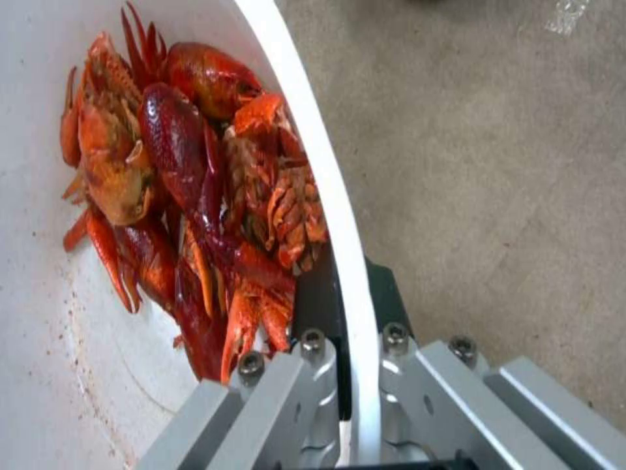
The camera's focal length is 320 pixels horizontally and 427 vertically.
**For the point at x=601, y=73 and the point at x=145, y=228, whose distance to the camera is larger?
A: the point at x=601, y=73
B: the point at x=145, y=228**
A

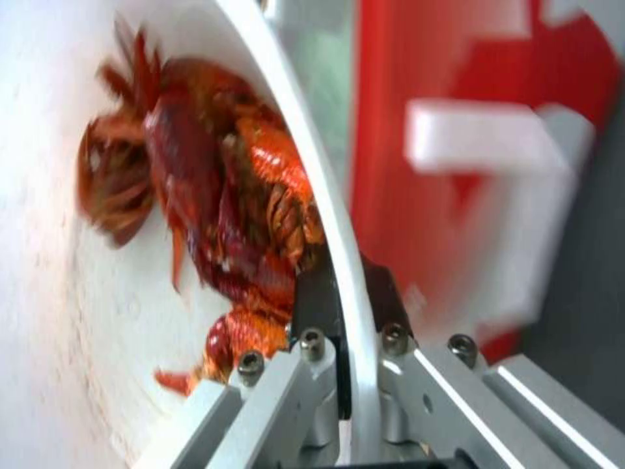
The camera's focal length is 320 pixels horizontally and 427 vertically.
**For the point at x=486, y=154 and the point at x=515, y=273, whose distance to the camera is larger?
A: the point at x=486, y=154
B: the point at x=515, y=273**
B

